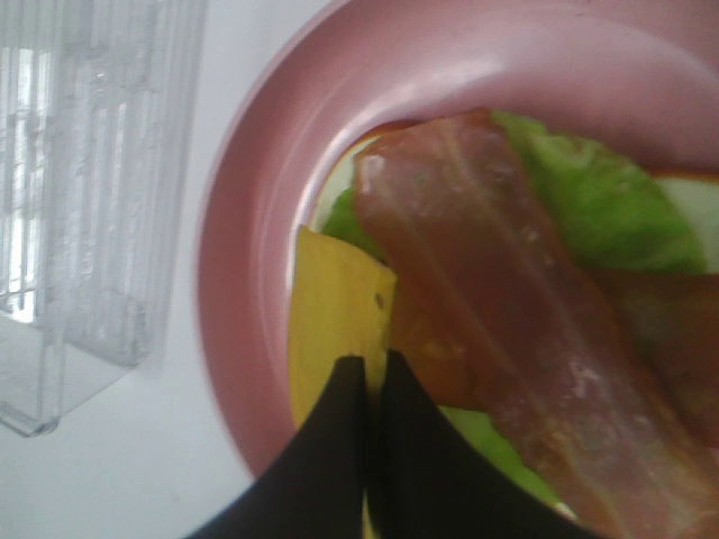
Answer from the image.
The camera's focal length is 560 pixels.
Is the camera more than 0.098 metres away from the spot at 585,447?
yep
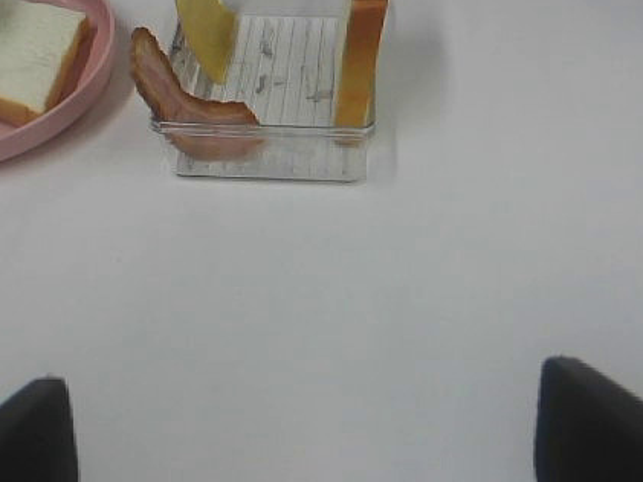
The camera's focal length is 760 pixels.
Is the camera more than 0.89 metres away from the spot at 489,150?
nope
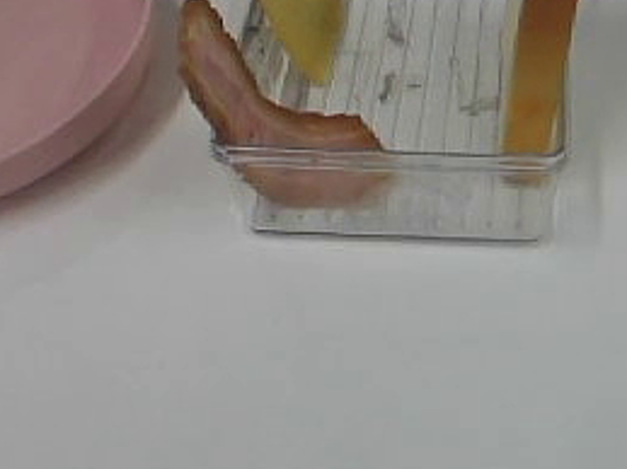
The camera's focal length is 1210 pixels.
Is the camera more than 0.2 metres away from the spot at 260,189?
yep
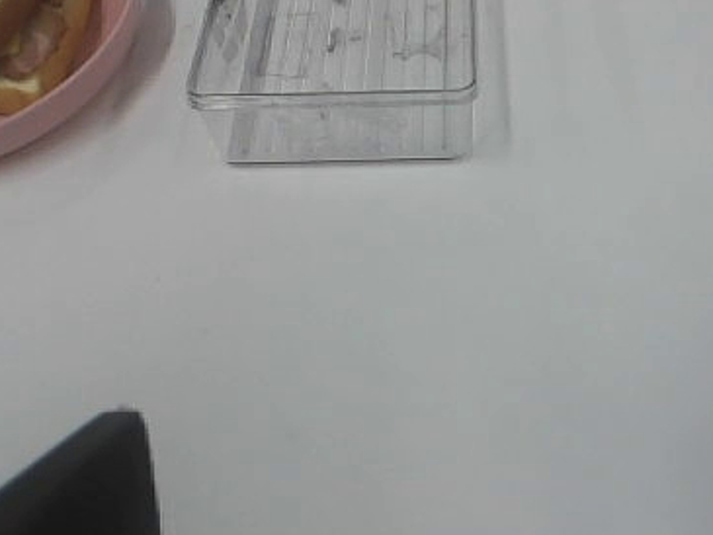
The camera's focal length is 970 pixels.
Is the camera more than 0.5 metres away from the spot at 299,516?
nope
